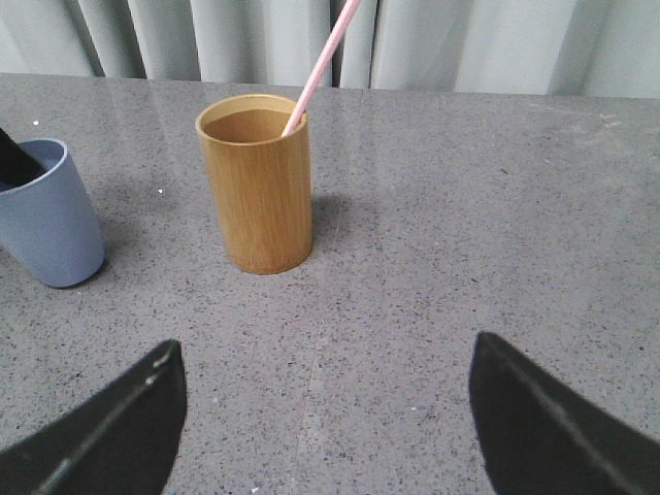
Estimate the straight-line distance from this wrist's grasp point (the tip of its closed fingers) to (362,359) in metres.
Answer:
0.26

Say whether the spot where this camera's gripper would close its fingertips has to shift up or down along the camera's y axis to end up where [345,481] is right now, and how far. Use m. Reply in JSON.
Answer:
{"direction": "down", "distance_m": 0.114}

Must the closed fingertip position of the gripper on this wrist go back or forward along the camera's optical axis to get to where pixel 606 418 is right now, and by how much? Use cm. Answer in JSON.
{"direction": "back", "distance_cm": 3.7}

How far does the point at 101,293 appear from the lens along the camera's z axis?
0.42 metres

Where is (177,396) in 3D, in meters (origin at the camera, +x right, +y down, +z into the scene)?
(-0.030, 0.033, 0.104)

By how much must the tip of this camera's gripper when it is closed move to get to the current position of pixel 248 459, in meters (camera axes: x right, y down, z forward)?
(-0.051, 0.106, 0.198)

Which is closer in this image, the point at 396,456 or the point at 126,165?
the point at 396,456

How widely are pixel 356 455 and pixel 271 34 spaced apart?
0.57 meters

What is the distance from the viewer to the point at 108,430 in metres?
0.08

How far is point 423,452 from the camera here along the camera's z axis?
1.038 feet

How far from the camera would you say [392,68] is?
68.3cm

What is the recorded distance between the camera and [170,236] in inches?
18.72

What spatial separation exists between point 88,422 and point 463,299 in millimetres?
362

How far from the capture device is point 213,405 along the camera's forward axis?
0.34 meters

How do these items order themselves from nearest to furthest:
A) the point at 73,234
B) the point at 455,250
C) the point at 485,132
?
the point at 73,234, the point at 455,250, the point at 485,132

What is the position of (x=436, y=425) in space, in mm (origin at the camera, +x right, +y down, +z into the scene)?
(71, 122, 329)

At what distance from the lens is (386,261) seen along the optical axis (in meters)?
0.45

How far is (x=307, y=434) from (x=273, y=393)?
38mm

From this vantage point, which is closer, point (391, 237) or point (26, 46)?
point (391, 237)

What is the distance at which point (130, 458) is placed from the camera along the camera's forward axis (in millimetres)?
84

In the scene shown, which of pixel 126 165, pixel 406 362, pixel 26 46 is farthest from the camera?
pixel 26 46

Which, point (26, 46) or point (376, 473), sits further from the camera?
point (26, 46)

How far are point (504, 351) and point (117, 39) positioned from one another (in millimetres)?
765

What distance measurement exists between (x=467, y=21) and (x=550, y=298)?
414 mm

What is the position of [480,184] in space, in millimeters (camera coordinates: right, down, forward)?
(160, -54, 529)

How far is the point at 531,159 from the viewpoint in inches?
22.13

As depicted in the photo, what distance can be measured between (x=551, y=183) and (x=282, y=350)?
336mm
